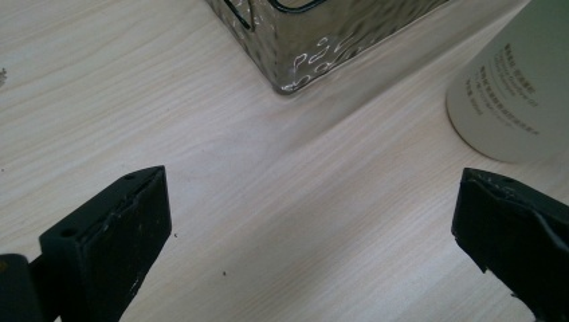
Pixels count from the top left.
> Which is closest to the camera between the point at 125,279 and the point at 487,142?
point at 125,279
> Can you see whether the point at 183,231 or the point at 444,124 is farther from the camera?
point at 444,124
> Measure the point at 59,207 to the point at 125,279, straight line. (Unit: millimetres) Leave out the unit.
145
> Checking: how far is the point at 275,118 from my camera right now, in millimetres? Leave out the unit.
200
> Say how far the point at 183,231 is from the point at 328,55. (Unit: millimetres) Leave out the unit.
143
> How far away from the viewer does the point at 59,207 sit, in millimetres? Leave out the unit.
176
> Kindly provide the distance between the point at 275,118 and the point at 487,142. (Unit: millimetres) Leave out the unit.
137
